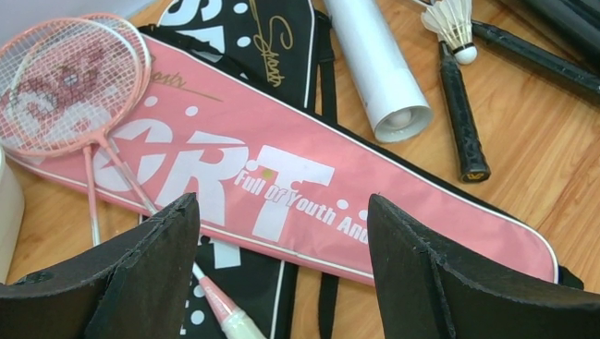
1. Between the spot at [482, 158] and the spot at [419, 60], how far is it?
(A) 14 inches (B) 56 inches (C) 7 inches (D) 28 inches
(C)
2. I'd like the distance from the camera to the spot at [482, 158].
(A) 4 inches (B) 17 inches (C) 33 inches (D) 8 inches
(B)
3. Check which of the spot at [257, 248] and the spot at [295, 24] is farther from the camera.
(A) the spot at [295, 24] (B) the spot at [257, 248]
(A)
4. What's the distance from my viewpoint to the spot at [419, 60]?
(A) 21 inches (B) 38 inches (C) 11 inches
(A)
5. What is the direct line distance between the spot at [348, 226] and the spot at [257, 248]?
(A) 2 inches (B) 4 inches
(B)
